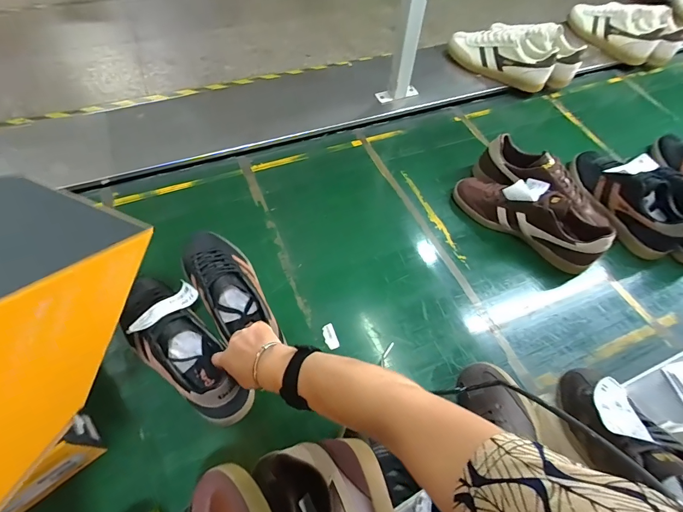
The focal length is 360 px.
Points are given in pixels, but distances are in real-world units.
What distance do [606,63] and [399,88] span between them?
0.629 meters

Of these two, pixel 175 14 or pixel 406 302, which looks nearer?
pixel 406 302

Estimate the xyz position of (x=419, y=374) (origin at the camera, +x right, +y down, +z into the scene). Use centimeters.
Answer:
(13.5, 20.4, 62.2)

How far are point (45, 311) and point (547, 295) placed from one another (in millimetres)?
752

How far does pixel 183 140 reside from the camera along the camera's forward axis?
3.025 ft

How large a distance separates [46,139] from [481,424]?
1.061m

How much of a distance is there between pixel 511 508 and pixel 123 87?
2.448 m

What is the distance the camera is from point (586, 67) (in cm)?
111.8

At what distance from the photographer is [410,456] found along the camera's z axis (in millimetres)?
287

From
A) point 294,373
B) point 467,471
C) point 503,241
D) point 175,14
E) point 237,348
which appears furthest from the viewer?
point 175,14

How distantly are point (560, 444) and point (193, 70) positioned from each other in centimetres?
243.0

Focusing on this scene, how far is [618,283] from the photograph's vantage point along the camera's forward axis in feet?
2.448

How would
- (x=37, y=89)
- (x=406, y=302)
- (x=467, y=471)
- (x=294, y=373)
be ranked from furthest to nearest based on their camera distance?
(x=37, y=89), (x=406, y=302), (x=294, y=373), (x=467, y=471)

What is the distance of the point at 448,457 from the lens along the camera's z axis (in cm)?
27.1

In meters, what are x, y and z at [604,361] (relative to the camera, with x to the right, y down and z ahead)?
(0.465, 0.187, 0.637)

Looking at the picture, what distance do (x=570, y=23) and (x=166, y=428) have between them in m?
1.628

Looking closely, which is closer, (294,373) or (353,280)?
(294,373)

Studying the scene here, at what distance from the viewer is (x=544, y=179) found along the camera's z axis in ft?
2.410

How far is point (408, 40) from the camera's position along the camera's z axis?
32.29 inches

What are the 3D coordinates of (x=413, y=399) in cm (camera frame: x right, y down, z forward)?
(6.2, 12.3, 31.0)

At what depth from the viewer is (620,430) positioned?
1.307 feet

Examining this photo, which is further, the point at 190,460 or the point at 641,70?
the point at 641,70

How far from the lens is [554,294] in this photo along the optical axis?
2.283ft
